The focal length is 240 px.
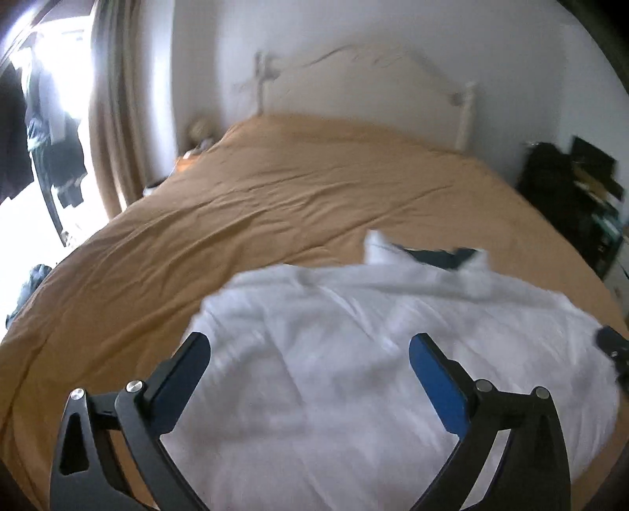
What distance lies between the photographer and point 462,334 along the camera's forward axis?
22.1 cm

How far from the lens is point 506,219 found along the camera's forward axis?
56.6 centimetres

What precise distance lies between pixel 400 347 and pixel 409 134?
1.616m

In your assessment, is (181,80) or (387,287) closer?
(387,287)

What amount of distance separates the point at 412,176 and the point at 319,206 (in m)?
0.428

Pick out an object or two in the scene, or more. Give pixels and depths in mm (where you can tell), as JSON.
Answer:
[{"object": "white headboard", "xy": [365, 83], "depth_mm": 1240}, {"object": "tan bed cover", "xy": [255, 196], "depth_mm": 566}, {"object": "large white garment", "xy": [354, 334], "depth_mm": 233}, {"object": "curtain", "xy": [117, 117]}]

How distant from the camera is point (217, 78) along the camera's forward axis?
132.0 centimetres

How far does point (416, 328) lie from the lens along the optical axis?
0.754ft

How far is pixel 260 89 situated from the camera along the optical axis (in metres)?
1.365

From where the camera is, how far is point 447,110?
1229 millimetres

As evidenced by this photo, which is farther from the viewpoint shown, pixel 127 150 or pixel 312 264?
pixel 127 150

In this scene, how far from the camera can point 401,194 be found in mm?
605

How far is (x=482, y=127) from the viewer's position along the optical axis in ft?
4.115

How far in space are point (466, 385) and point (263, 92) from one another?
185.5 centimetres

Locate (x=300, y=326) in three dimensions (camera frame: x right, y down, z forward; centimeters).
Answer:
(-1.2, 6.4, 24.1)

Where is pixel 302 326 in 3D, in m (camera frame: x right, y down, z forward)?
(-0.010, 0.064, 0.242)

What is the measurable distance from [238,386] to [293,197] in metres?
0.450

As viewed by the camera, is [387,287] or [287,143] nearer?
[387,287]
